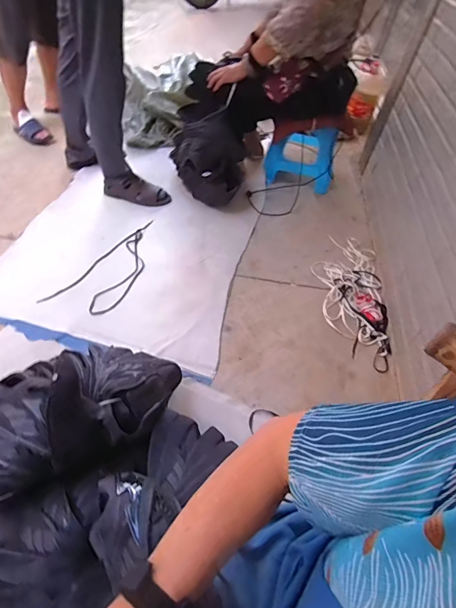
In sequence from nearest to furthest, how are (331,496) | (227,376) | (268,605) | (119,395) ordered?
(331,496) → (268,605) → (119,395) → (227,376)

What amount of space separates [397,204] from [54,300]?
124.2cm

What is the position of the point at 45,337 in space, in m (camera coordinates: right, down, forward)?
(-0.512, 0.095, 1.067)

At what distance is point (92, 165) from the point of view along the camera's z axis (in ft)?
5.432

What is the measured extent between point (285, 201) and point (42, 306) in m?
1.077

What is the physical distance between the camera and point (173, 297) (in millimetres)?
1222

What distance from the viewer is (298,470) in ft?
1.005

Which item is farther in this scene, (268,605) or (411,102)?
(411,102)

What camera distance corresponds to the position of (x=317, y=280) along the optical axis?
138.2cm

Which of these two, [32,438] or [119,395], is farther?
[119,395]

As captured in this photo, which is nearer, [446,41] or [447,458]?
[447,458]

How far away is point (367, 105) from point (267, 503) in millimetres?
2563

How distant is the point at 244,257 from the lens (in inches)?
56.27

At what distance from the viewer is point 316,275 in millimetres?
1406

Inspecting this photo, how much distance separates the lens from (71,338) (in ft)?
3.493

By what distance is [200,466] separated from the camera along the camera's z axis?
0.790 metres

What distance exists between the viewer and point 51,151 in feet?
5.962

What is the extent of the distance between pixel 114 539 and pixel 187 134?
133.4cm

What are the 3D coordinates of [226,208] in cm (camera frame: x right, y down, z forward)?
(-0.6, -40.0, 159.3)

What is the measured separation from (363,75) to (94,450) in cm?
243.6

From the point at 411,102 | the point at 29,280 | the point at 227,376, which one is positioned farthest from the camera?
the point at 411,102

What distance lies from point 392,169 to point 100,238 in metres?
1.192

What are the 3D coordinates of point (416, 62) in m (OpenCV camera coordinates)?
(0.771, -0.984, 1.566)
